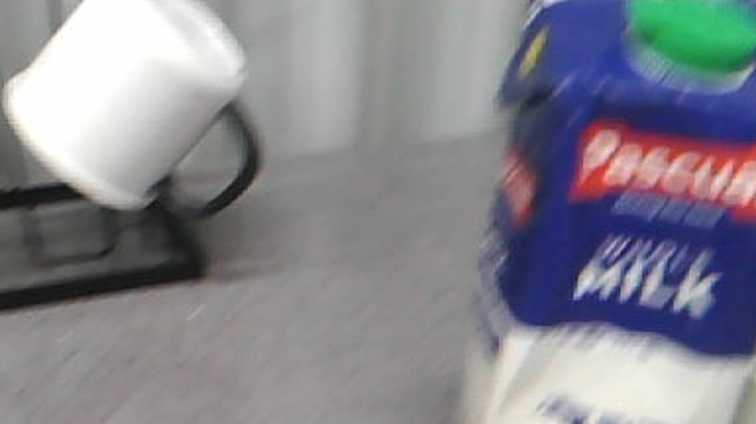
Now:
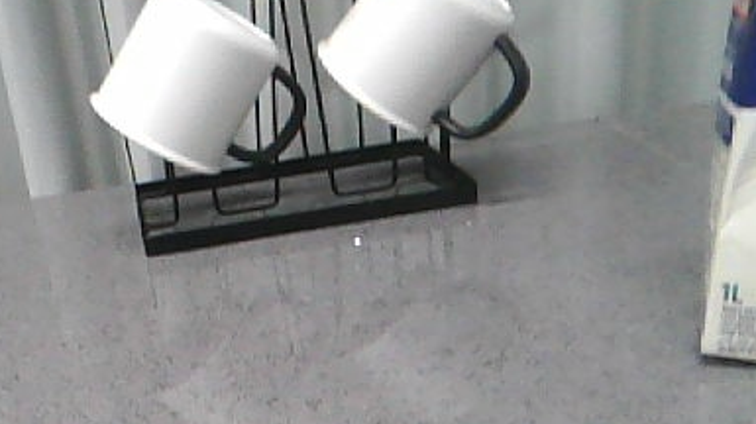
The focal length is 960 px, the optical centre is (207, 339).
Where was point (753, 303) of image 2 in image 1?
out of view
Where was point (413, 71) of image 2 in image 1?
[127, 139]
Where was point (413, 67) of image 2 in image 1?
[127, 134]
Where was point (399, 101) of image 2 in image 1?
[114, 171]
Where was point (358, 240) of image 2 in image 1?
[63, 334]
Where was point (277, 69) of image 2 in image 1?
out of view
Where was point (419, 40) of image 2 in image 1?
[134, 103]
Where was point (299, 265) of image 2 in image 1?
out of view
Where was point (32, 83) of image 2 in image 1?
out of view
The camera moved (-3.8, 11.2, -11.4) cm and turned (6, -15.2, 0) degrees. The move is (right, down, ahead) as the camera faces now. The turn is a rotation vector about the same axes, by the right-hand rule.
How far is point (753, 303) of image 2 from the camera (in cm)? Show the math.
Match in image 1: out of view, so can't triangulate
Depth ≈ 39.5 cm
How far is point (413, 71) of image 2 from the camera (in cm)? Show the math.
Match in image 1: (127, 139)
Lens distortion: small
Without the rotation = (127, 139) rotated by (-6, 15.2, 0) degrees = (383, 241)
Parallax in y = 241 − 71 = 170 px
Pixels from centre = 241 − 339 = -98 px
Depth = (focal length × move down − pixels from centre × move ahead) ÷ parallax = (960 × 11.2 − (-98) × (-11.4)) ÷ 170 = (10752 − 1117.2) ÷ 170 = 9634.8 ÷ 170 = 56.7 cm
